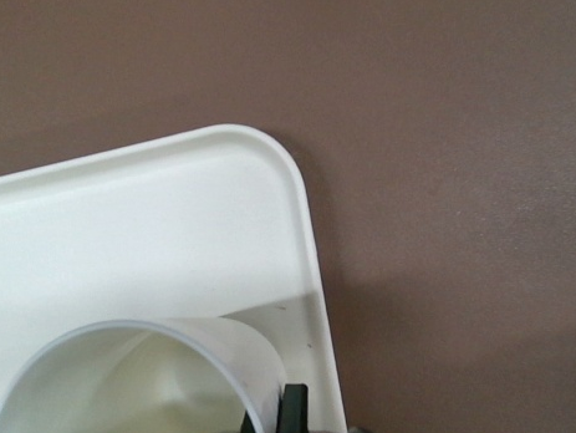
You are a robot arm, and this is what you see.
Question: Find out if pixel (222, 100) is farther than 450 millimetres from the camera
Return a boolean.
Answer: false

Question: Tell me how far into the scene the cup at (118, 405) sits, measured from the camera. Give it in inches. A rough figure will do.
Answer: roughly 7 inches

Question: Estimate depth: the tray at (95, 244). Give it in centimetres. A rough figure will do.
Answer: roughly 22 centimetres

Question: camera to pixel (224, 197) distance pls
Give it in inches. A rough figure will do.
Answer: roughly 8 inches

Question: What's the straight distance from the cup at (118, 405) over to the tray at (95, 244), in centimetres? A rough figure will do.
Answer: roughly 7 centimetres

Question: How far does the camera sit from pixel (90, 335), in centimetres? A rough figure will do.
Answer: roughly 14 centimetres

